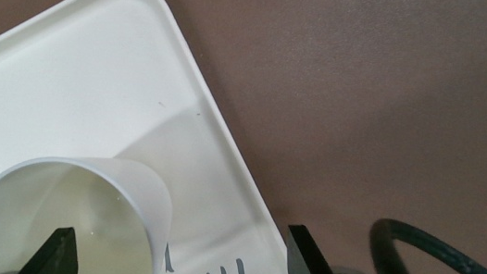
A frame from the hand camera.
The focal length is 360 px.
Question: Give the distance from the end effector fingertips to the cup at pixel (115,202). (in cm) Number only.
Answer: 6.3

